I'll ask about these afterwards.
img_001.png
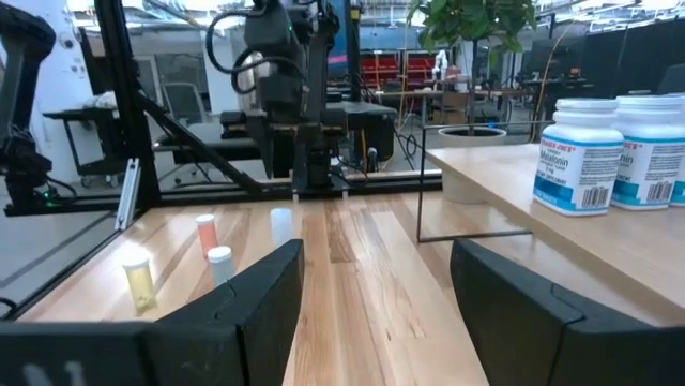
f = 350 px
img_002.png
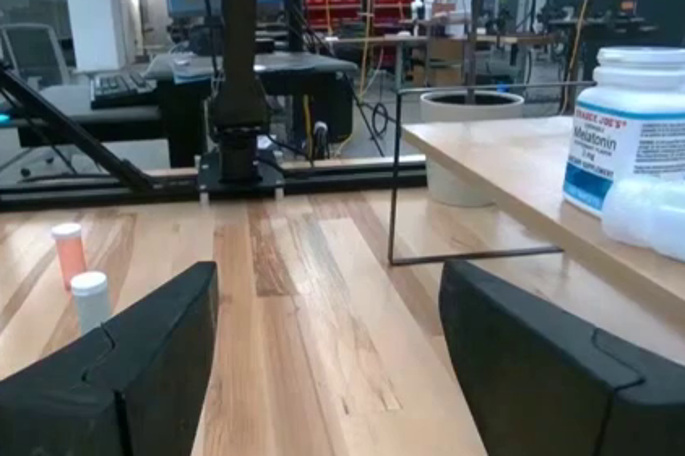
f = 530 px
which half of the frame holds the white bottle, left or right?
right
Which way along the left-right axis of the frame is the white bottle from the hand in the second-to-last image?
right
